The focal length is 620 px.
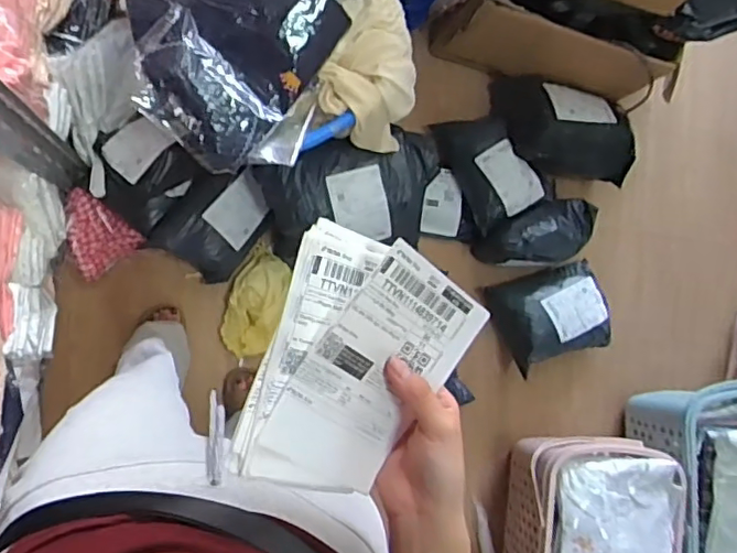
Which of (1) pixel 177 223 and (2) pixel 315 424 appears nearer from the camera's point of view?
(2) pixel 315 424

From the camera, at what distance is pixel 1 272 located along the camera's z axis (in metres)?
0.911

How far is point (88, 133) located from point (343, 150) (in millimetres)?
483

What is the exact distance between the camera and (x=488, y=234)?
1357 millimetres

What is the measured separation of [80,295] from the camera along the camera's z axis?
119.1 cm

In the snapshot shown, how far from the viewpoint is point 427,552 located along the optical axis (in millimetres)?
403

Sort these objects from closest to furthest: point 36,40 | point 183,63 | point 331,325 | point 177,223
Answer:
1. point 331,325
2. point 183,63
3. point 36,40
4. point 177,223

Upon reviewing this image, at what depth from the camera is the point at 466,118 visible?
4.679 feet

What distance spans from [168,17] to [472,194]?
0.719m

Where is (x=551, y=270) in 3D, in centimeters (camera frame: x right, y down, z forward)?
(40.3, -1.3, 139.7)

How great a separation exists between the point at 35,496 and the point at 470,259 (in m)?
1.118

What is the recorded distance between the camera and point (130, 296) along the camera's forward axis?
1.214 meters

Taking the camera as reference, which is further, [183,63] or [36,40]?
[36,40]

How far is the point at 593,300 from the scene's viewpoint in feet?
4.604

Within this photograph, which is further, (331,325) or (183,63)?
(183,63)

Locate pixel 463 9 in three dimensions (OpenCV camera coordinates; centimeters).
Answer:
(18.7, -52.9, 124.0)

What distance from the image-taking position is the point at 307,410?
15.34 inches

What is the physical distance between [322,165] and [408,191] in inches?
6.63

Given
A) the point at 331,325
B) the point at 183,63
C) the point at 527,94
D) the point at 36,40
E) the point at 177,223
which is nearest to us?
the point at 331,325

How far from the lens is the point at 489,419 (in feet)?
4.538

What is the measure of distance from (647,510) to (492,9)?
994 millimetres

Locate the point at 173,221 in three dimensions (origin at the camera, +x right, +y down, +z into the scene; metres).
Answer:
(-0.380, -0.106, 1.187)

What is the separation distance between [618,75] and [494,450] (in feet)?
2.712
